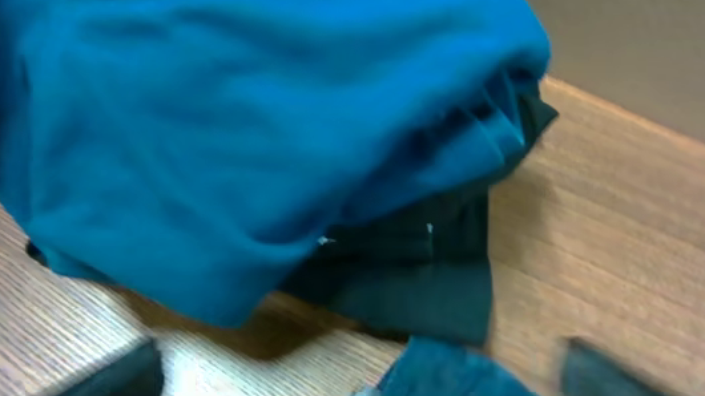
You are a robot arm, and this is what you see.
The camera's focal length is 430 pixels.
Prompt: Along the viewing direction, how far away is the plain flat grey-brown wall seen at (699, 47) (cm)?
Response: 27.6 centimeters

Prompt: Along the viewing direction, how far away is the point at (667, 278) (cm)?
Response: 25.8 centimeters

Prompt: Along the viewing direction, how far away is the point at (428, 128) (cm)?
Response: 17.5 centimeters

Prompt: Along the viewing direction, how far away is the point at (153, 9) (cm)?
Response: 17.5 centimeters

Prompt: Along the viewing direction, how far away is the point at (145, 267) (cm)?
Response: 17.0 centimeters

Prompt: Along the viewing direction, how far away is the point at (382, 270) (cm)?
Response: 22.7 centimeters

